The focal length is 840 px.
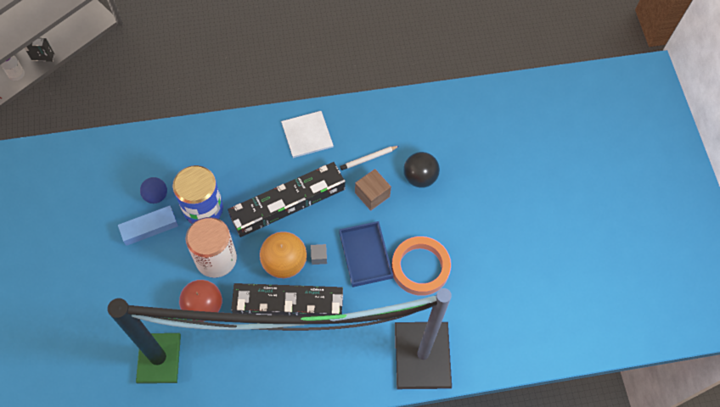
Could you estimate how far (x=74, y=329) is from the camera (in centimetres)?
145.5

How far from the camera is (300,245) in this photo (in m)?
1.46

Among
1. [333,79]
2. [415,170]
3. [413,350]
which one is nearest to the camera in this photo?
[413,350]

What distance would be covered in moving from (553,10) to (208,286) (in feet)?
5.77

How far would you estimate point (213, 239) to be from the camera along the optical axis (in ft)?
4.63

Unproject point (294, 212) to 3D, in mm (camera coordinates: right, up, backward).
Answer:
(-122, -16, -1550)

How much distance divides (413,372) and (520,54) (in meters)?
1.52

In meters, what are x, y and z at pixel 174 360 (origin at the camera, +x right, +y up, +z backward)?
(-0.315, -0.267, -1.420)

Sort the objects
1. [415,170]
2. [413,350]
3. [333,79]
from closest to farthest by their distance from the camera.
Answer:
[413,350]
[415,170]
[333,79]

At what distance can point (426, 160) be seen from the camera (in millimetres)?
1529

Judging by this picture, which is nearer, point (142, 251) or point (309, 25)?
point (142, 251)

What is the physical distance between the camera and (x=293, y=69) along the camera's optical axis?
2622 mm

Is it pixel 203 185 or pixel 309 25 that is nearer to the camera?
pixel 203 185

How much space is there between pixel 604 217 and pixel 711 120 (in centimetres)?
28.1

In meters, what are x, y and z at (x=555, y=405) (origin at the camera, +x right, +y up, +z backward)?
(0.515, -0.533, -2.206)

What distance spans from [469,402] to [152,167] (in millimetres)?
1095

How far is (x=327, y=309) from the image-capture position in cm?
143.9

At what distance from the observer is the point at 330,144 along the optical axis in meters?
1.61

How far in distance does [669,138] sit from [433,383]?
2.239 feet

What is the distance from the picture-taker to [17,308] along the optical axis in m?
1.47

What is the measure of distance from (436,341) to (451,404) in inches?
32.29

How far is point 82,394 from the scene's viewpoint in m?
1.41
